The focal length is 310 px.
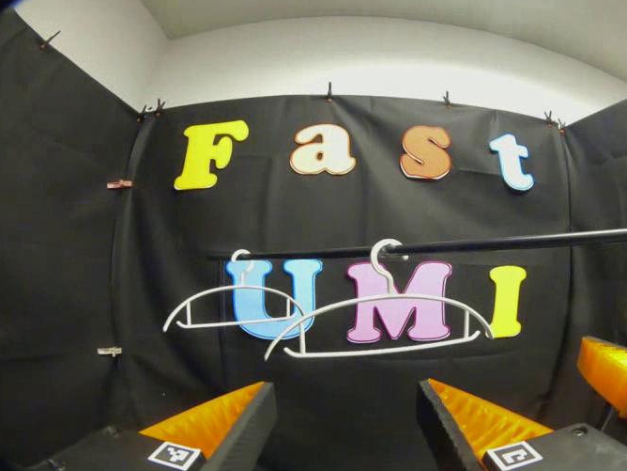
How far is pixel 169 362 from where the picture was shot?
97.0cm

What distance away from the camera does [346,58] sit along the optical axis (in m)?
1.447

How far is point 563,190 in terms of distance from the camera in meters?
0.936

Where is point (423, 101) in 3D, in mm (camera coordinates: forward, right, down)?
(1090, 447, -653)

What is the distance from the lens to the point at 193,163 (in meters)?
1.101

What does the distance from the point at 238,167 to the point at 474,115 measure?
0.999 metres

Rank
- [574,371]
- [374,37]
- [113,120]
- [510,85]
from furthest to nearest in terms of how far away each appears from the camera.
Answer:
[374,37], [510,85], [113,120], [574,371]

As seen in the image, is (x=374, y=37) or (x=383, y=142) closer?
(x=383, y=142)

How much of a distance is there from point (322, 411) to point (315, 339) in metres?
0.301

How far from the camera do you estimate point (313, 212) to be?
3.419ft

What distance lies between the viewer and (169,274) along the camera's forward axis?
1025 millimetres

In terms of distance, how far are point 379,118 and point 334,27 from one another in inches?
45.22

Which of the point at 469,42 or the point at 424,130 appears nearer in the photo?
the point at 424,130

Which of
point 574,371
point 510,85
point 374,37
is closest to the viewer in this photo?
point 574,371

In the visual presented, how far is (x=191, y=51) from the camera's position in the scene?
161.6 centimetres

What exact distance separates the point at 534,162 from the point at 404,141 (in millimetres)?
580

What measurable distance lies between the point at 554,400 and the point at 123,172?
210.6 centimetres

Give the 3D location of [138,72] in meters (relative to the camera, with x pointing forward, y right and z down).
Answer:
(1.485, -1.222, -1.247)

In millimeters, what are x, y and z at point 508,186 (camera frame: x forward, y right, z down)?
(971, 745, -226)

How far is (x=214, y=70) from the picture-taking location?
5.079 feet

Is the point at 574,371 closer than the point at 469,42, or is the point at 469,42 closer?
the point at 574,371

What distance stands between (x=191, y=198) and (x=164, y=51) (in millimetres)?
1676

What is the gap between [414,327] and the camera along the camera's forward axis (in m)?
0.891
